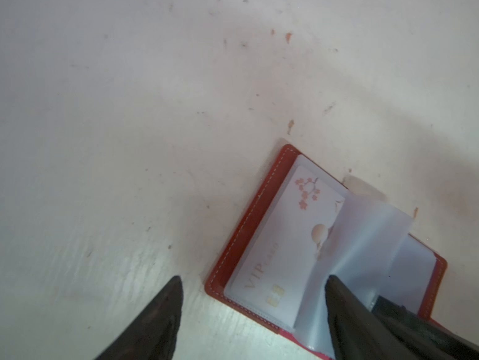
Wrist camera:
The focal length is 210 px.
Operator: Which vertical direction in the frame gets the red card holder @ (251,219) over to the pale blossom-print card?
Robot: Down
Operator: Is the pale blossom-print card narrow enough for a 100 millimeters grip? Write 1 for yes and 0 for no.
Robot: 1
